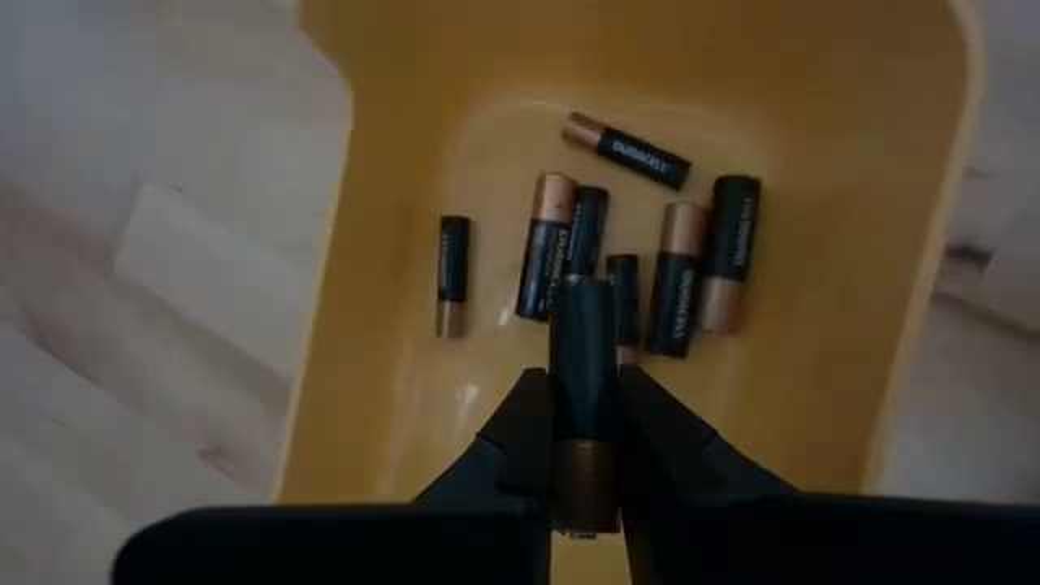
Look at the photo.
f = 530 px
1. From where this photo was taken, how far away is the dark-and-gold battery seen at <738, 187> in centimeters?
Approximately 16 cm.
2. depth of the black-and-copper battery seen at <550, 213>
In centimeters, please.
The black-and-copper battery seen at <550, 213> sits about 18 cm away.
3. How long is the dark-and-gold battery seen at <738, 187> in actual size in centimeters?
It's about 5 cm long.
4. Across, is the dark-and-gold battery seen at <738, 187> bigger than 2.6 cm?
No.
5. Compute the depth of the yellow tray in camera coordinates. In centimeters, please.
Close to 14 cm.
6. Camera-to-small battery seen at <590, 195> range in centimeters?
It's 18 cm away.
